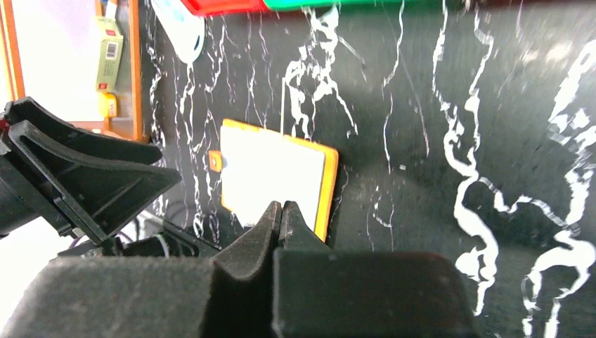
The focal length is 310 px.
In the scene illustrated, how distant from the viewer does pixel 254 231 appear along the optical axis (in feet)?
0.338

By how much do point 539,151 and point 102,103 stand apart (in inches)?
25.12

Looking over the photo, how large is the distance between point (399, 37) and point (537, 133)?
0.321 ft

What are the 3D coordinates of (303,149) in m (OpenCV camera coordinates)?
(0.004, -0.019, 0.260)

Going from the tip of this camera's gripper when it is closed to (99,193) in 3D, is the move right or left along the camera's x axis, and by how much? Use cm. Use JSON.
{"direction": "left", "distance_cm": 15.1}

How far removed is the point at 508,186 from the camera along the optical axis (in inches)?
6.54

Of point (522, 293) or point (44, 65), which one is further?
point (44, 65)

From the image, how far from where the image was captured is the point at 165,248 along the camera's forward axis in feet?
1.601

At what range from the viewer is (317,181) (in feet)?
0.824

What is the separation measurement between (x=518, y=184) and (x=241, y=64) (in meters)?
0.262

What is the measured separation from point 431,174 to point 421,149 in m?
0.017

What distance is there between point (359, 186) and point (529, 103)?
0.383 feet

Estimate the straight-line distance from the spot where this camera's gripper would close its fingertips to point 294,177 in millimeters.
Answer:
123

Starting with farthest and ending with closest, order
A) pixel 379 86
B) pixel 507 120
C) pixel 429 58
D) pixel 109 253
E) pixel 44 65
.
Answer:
pixel 44 65, pixel 109 253, pixel 379 86, pixel 429 58, pixel 507 120

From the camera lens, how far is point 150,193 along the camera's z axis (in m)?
0.269

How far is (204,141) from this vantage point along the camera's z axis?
1.276 feet

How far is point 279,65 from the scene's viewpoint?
0.907 feet

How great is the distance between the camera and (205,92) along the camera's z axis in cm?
37.1

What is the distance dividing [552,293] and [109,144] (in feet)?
1.167

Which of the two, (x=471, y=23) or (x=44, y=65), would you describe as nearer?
(x=471, y=23)

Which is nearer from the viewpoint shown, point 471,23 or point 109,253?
point 471,23

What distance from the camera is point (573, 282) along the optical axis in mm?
152

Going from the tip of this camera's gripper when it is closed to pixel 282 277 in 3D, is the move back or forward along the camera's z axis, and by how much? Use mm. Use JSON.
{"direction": "back", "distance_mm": 116}

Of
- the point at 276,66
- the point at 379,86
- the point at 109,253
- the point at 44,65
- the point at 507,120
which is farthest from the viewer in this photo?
the point at 44,65

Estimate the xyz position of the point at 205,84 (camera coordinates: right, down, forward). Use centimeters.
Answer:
(-11.3, -10.6, 36.8)

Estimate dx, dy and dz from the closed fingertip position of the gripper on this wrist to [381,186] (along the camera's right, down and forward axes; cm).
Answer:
(6.8, -0.7, 7.1)

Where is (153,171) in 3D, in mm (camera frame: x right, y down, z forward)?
(-126, -1, 264)
